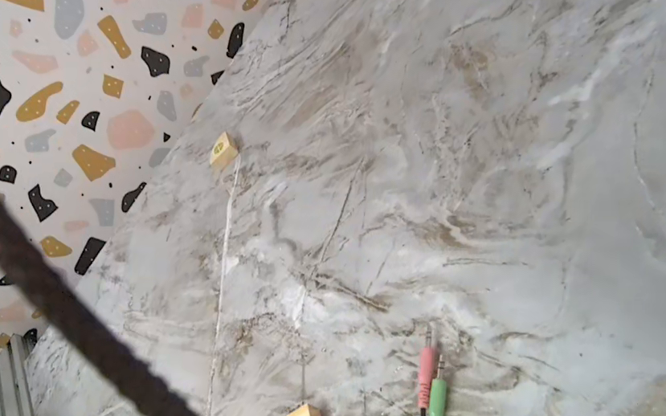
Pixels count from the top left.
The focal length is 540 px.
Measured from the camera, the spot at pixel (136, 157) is 75.1 cm away.
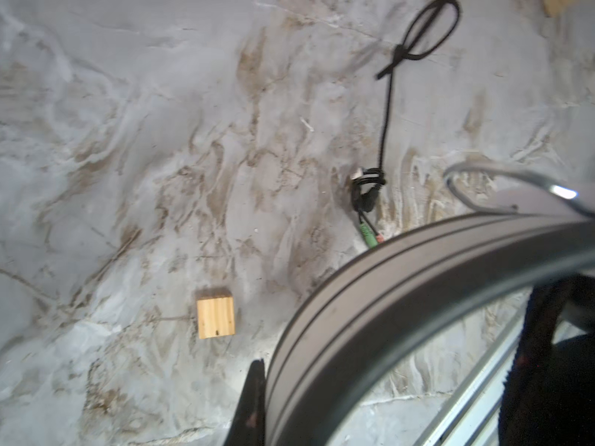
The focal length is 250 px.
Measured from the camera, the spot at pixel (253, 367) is 8.4 cm away.
